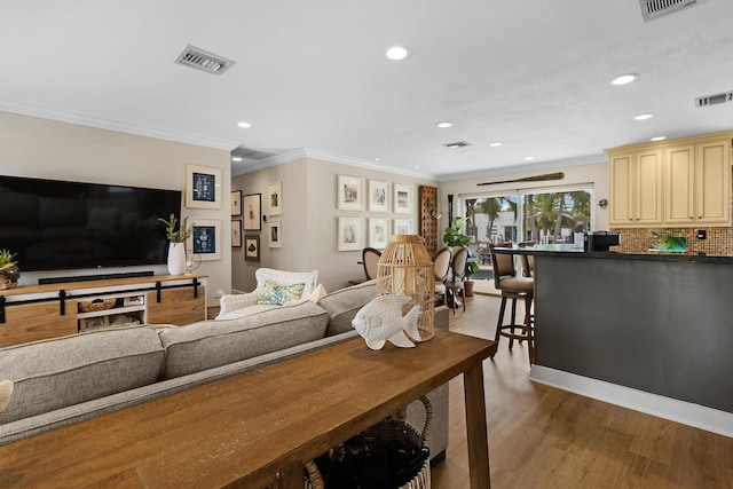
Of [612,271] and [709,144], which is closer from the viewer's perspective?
[612,271]

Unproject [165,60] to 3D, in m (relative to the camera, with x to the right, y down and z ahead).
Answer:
(-1.38, -1.27, 2.48)

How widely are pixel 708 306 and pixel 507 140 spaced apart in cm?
297

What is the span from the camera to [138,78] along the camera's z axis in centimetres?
277

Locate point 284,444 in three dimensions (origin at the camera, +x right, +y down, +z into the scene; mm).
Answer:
(-164, 401, 723)

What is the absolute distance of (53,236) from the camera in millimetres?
3414

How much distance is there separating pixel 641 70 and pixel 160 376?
3.50 metres

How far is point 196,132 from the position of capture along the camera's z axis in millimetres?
4172

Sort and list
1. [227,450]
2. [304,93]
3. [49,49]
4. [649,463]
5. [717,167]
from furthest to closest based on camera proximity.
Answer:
[717,167] → [304,93] → [49,49] → [649,463] → [227,450]

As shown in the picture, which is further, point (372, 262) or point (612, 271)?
point (372, 262)

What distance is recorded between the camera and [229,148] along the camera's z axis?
4.70 metres

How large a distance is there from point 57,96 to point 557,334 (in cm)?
461

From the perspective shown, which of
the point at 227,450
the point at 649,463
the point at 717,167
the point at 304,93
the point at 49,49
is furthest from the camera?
the point at 717,167

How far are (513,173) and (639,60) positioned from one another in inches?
167

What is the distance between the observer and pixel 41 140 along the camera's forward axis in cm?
339

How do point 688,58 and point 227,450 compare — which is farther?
point 688,58

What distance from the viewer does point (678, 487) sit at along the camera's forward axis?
1.72 metres

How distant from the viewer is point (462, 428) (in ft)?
7.24

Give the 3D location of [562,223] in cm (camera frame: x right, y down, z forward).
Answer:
(343, -36, 630)

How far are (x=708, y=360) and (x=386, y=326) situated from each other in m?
2.30

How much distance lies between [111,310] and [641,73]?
4.86 m

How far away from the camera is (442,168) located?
6.68 meters

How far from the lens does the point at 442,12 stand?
1946mm
